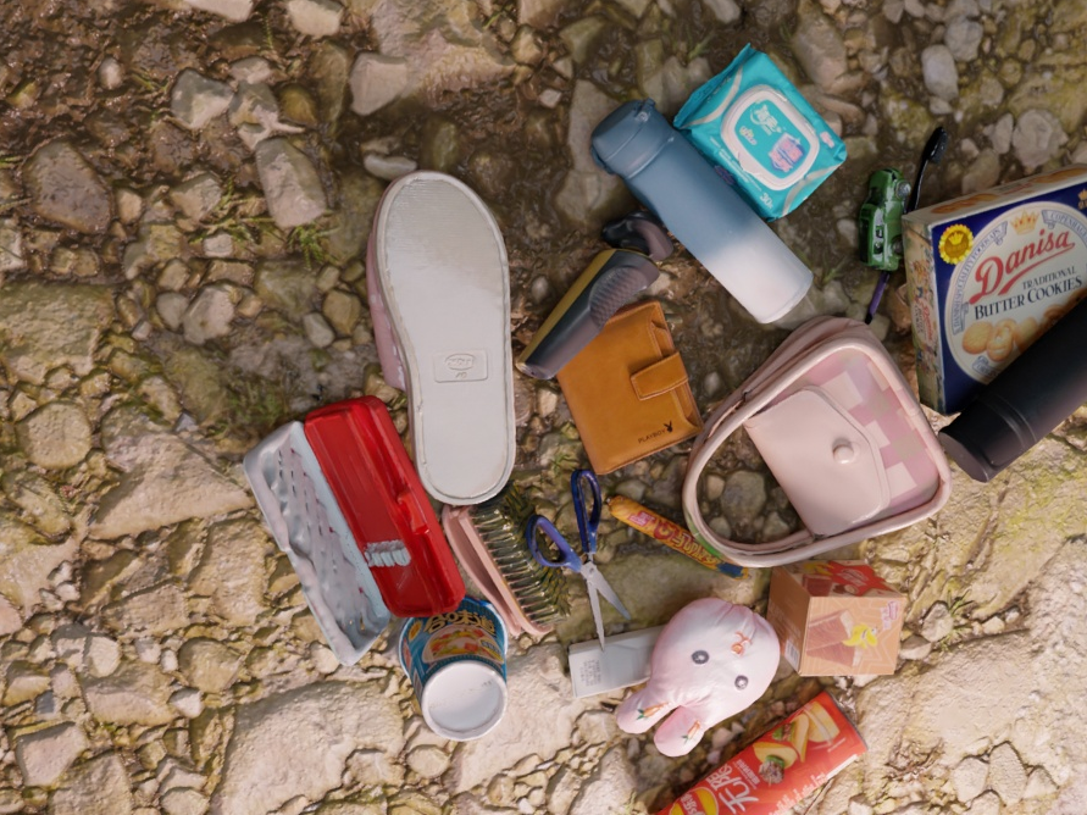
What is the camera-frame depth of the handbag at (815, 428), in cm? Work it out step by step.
Edge pixels: (685, 519), (919, 402)
Real size parallel to the image plane ≈ 23.6 cm
Size in the image = √((919 - 685)² + (519 - 402)²) = 262 px
Focal length ≈ 1120 px
Distance = focal length · real size / size in the image = 1120 · 23.6 / 262 = 100.9 cm
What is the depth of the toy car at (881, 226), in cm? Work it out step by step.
Edge pixels: (888, 168), (877, 270)
Real size parallel to the image plane ≈ 9.1 cm
Size in the image = √((888 - 877)² + (270 - 168)²) = 103 px
Distance = focal length · real size / size in the image = 1120 · 9.1 / 103 = 99.0 cm
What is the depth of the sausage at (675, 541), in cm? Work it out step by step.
Edge pixels: (607, 499), (744, 573)
Real size parallel to the image plane ≈ 14.2 cm
Size in the image = √((744 - 607)² + (573 - 499)²) = 156 px
Distance = focal length · real size / size in the image = 1120 · 14.2 / 156 = 101.9 cm
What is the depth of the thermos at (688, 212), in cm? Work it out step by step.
Edge pixels: (608, 114), (798, 304)
Real size parallel to the image plane ≈ 22.6 cm
Size in the image = √((798 - 608)² + (304 - 114)²) = 269 px
Distance = focal length · real size / size in the image = 1120 · 22.6 / 269 = 94.1 cm
